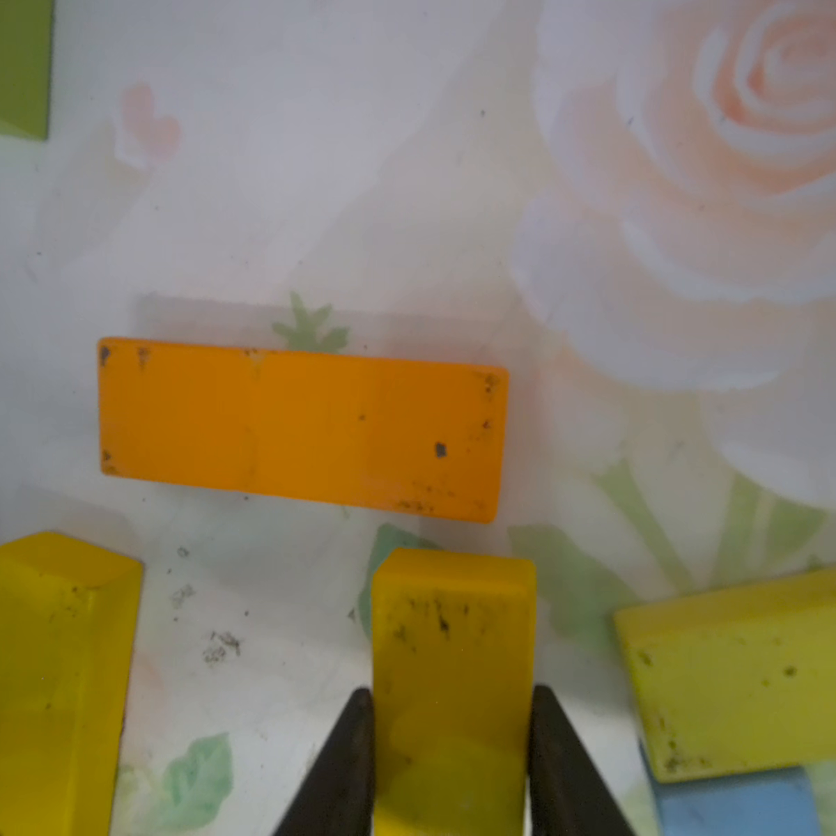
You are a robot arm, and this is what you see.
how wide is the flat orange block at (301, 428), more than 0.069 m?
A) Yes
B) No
B) No
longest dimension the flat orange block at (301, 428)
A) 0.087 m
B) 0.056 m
A) 0.087 m
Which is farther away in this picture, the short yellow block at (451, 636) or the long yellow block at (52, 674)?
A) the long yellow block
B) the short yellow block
A) the long yellow block
